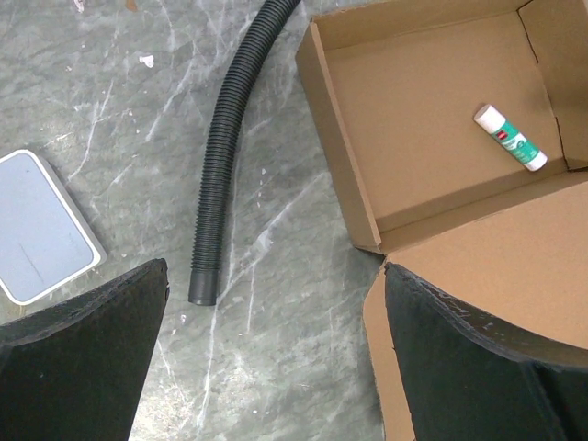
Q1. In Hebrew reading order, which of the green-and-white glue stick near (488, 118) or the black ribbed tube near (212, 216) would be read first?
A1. the green-and-white glue stick

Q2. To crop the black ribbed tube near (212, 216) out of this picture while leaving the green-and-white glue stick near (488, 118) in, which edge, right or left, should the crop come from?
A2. left

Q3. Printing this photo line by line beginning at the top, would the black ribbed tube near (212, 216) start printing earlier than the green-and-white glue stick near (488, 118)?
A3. no

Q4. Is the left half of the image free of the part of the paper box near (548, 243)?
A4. yes

